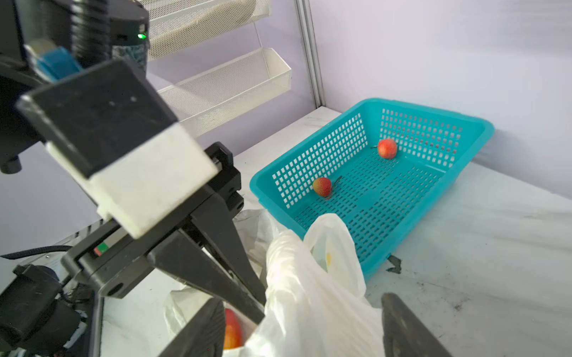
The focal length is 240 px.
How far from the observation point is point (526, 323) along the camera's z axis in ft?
0.870

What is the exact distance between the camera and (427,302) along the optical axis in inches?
12.21

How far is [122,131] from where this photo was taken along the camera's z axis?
0.226 ft

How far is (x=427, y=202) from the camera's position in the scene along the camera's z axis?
0.962 feet

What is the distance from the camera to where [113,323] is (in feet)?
1.403

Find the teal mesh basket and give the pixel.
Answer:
(479, 131)

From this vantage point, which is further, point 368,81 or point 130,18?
point 368,81

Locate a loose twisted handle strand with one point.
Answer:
(351, 266)

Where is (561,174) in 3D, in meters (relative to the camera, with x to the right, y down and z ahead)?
(0.444, -0.006, 0.358)

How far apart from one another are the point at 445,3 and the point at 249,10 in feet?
1.241

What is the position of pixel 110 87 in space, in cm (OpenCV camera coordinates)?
(-4.9, -2.4, 6.9)

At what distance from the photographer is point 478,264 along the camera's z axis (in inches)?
12.71

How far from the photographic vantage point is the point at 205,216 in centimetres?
14.4

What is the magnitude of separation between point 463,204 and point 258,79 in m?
0.564

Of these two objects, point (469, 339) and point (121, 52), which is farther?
point (469, 339)

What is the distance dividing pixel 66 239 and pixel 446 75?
96.3 cm

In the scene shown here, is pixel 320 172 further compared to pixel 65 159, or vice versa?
pixel 320 172

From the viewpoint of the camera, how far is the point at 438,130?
433 mm

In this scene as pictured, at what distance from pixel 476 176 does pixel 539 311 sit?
225mm
